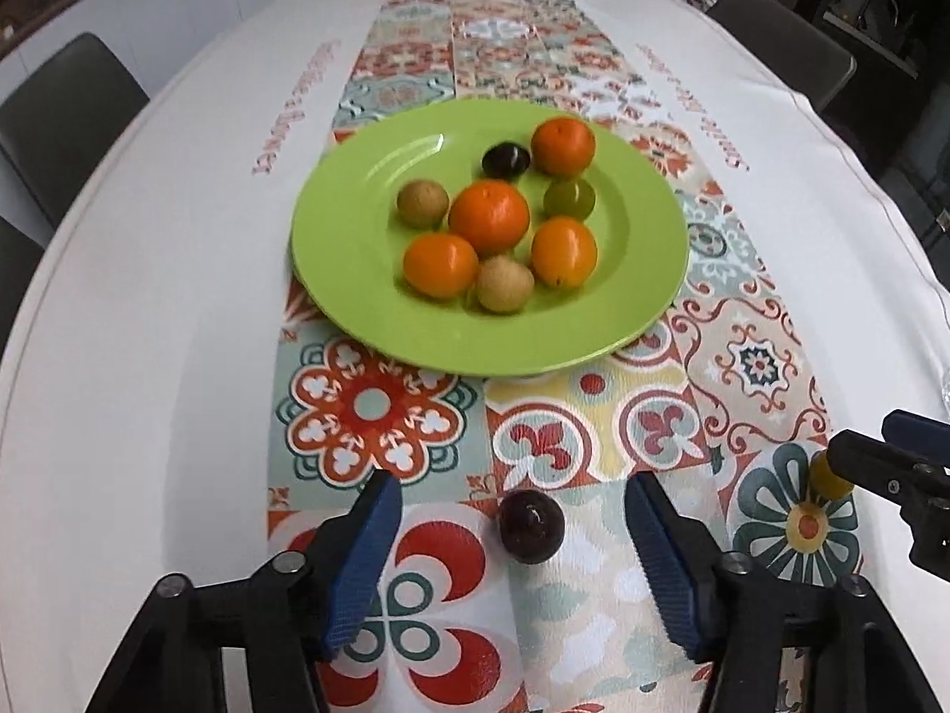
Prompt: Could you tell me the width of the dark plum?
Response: approximately 2.4 centimetres

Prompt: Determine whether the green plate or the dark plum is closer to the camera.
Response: the dark plum

